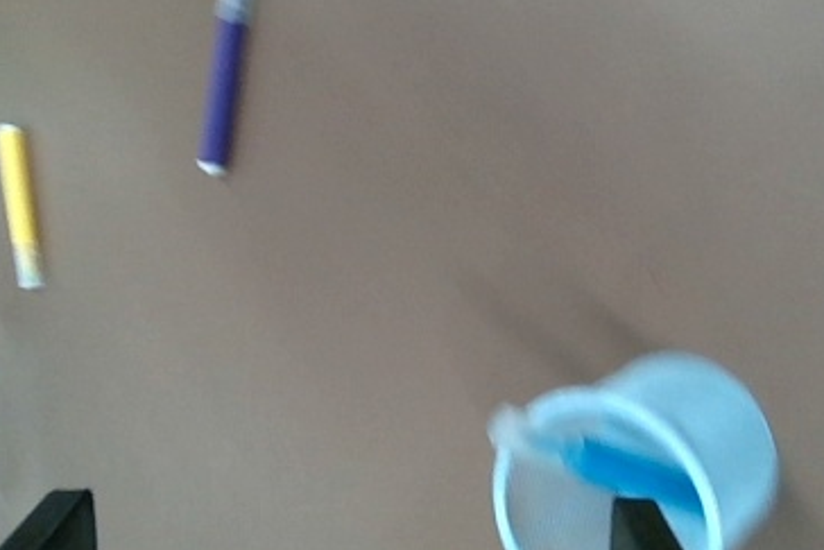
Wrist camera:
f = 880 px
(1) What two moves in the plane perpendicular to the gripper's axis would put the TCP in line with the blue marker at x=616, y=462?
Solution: 9.0 centimetres right; 6.4 centimetres down
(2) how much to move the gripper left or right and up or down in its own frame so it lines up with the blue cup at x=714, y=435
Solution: 12.7 centimetres right; 5.3 centimetres down
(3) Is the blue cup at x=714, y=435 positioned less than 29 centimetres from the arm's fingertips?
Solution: Yep
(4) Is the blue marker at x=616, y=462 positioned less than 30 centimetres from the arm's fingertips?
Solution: Yep
